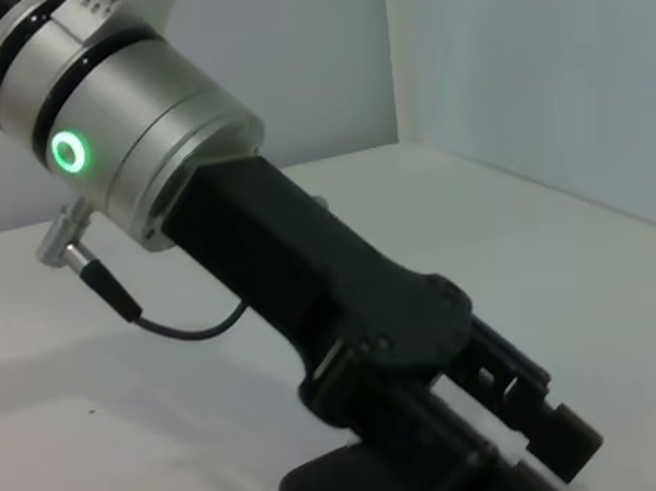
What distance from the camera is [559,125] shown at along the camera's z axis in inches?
27.19

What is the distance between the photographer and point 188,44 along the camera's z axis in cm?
76.3

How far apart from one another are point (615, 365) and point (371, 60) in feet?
1.336

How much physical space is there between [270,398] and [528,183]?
31.0 cm

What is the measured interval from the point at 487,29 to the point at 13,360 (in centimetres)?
37.6

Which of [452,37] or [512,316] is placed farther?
[452,37]

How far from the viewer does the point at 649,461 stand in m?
0.413

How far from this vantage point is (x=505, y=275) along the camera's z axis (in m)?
0.584

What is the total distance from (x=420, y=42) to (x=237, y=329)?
0.336 m

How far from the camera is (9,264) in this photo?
672 mm

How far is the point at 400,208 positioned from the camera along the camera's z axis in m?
0.698

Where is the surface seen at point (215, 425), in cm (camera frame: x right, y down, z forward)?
(-4.6, 7.4, 46.7)

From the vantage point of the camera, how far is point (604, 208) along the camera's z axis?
66.7cm

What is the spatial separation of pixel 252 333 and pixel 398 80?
35.5cm

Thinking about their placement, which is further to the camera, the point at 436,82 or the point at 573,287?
the point at 436,82

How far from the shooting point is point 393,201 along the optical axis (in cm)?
71.1

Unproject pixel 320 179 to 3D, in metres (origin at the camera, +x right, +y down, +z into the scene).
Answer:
(-0.005, -0.047, 0.774)

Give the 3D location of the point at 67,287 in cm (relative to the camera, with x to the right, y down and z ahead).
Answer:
(-14.3, 2.3, 62.6)

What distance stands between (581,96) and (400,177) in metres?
0.149

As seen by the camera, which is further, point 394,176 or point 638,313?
point 394,176

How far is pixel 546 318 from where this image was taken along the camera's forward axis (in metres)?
0.531
